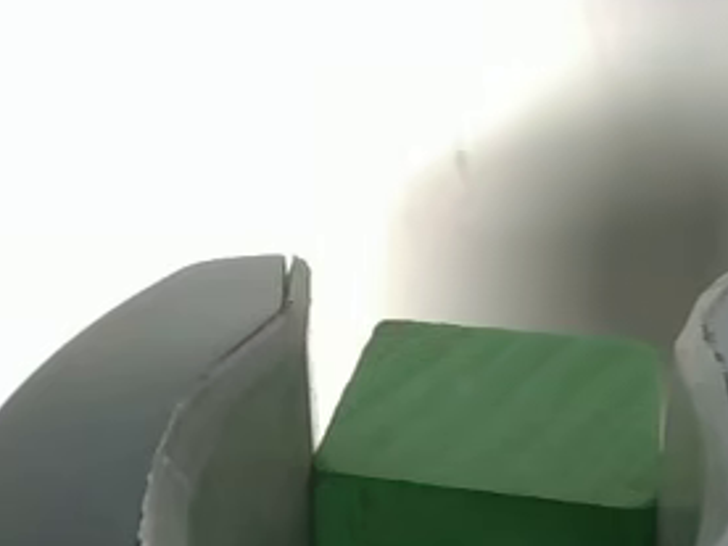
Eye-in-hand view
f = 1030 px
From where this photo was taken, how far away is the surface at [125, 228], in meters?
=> approximately 0.275 m
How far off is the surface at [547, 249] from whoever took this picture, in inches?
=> approximately 10.2 in
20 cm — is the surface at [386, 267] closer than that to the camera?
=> nope
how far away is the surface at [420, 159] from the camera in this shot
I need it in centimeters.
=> approximately 25.5 cm
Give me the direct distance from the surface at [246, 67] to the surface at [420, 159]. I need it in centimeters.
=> approximately 4.8 cm
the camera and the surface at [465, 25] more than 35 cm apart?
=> nope
